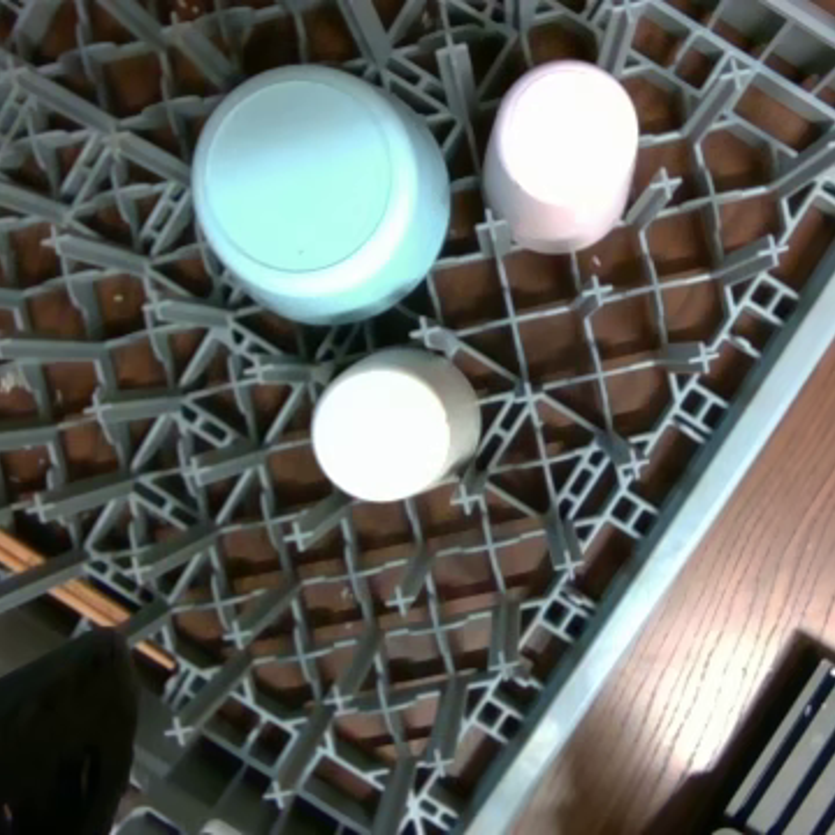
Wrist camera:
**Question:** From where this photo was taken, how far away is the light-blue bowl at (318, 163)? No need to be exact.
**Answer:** 32 centimeters, roughly.

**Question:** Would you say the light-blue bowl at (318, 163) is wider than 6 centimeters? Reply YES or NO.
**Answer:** YES.

